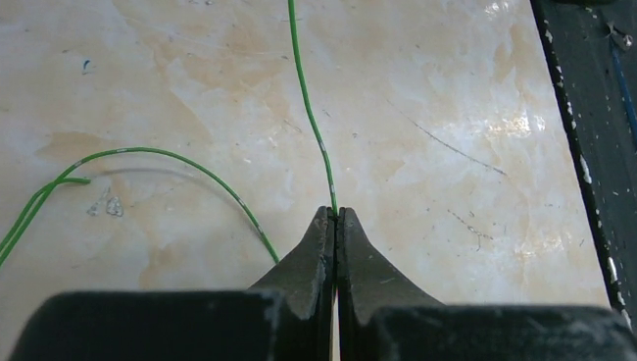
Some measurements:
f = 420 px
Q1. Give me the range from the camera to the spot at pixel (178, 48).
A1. About 18.7 cm.

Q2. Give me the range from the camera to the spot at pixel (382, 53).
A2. About 22.7 cm.

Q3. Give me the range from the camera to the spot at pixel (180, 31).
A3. About 18.9 cm.

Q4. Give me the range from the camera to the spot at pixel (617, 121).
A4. About 28.9 cm.

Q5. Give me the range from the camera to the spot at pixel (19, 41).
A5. About 16.4 cm.

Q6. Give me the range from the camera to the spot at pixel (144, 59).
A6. About 18.0 cm.

